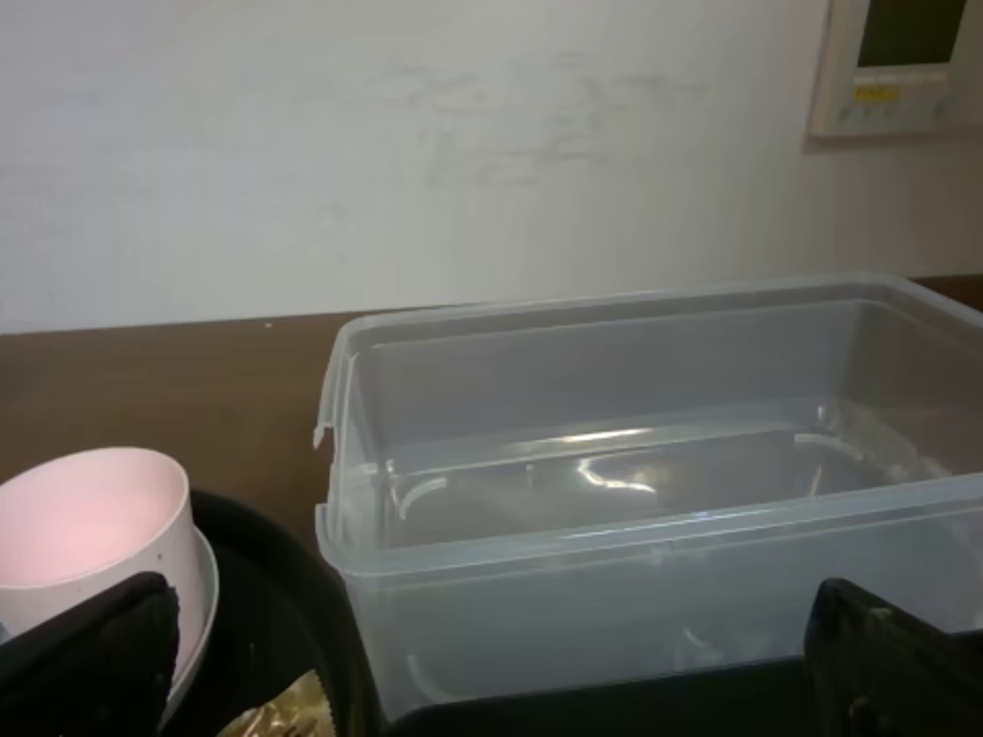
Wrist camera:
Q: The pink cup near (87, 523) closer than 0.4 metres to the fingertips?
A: yes
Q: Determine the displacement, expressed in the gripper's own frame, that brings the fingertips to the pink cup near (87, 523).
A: left: 0.163 metres, then down: 0.098 metres, then forward: 0.144 metres
